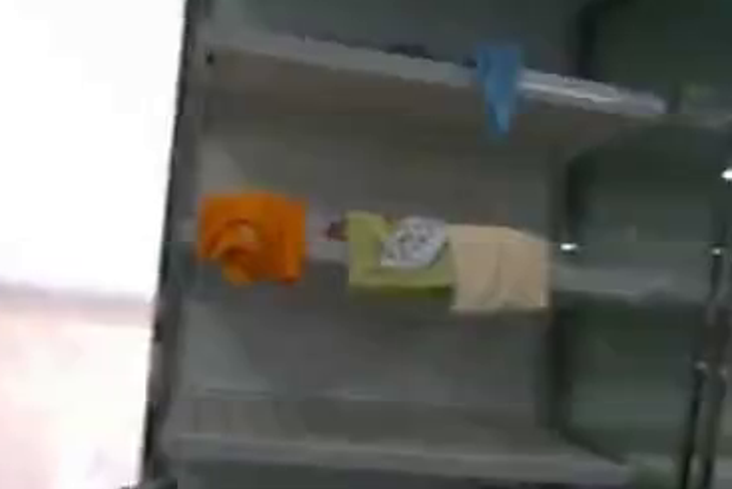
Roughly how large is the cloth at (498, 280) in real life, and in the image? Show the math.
Actual size ~ 15.6 cm
Opposite edges: (498, 226), (498, 312)
Size in the image = 312 - 226 = 86 px
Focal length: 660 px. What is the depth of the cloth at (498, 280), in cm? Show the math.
Distance from the camera = focal length * actual size / size in the image = 660 * 15.6 / 86 = 119.7 cm
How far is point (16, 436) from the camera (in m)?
1.684
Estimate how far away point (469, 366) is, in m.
1.582
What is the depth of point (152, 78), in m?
1.636
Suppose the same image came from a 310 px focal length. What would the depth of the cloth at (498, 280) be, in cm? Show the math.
Distance from the camera = focal length * actual size / size in the image = 310 * 15.6 / 86 = 56.2 cm
